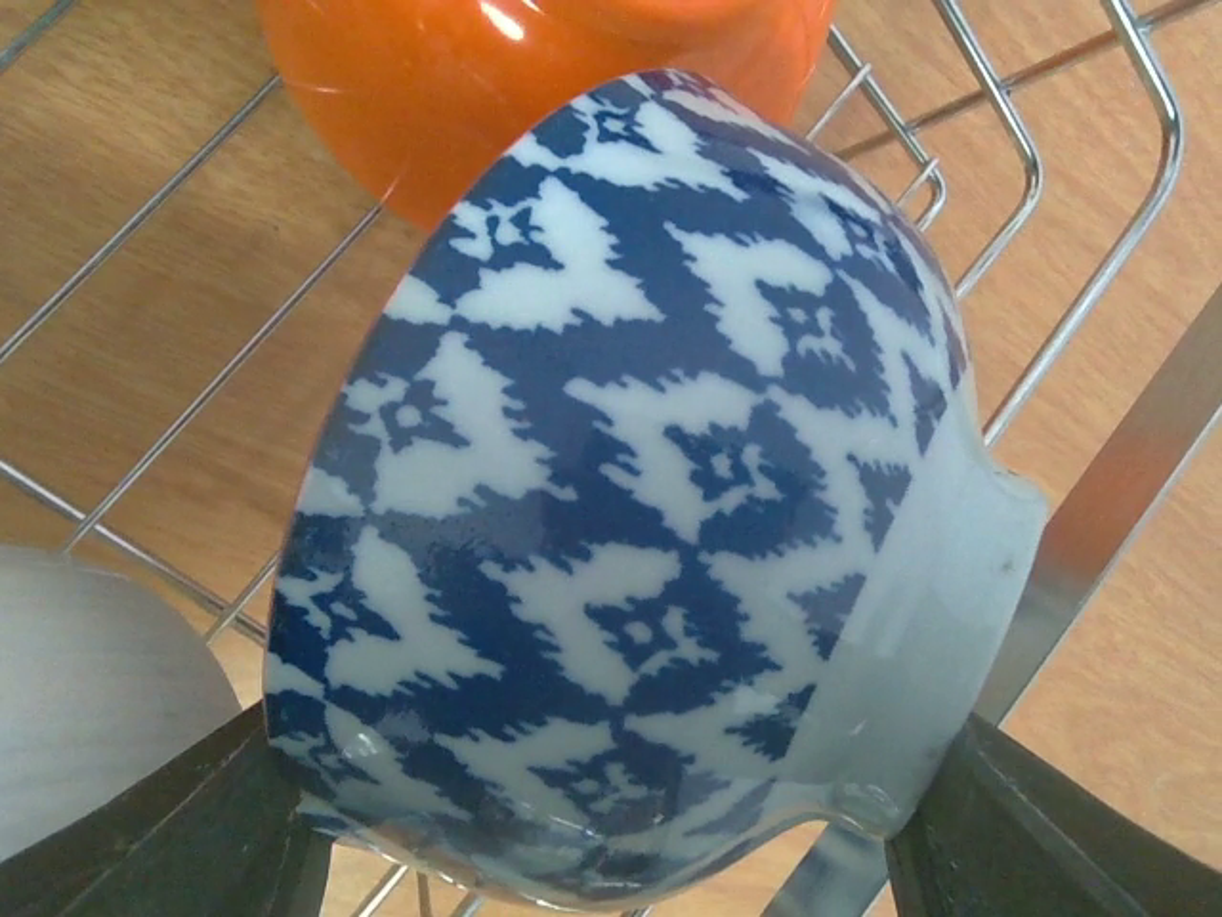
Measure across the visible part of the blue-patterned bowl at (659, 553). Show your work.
Physical size: about 6.6 cm
Edges: (348, 380), (985, 668)
Size in the image = sqrt((985 - 348)^2 + (668 - 380)^2) = 699 px
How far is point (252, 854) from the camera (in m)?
0.072
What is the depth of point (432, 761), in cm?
6.7
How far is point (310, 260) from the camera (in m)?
0.173
